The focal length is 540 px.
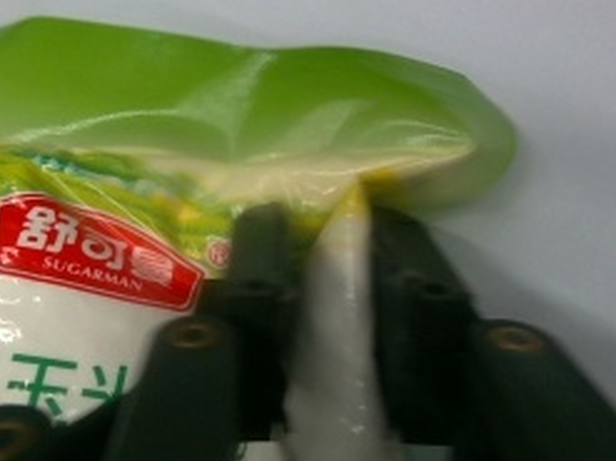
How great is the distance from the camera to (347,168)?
95 millimetres

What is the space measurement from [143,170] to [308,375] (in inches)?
1.76

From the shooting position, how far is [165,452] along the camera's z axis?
0.052m

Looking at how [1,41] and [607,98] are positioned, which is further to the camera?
[607,98]

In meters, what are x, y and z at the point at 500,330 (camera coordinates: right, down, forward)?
(0.025, 0.013, 0.073)

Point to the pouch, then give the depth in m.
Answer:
(327,305), 0.083 m

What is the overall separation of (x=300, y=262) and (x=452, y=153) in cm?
3.2

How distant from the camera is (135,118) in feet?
0.316

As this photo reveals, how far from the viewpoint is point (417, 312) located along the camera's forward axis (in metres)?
0.074

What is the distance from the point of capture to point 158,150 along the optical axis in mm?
96

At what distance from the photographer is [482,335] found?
0.072 m

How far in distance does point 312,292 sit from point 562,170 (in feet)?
0.226

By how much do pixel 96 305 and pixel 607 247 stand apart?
0.324 feet

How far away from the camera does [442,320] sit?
0.074 metres

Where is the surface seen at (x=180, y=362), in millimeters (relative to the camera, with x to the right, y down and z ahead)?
(-15, 16, 65)

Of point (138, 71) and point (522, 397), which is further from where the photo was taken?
point (138, 71)

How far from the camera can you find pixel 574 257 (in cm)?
11.4
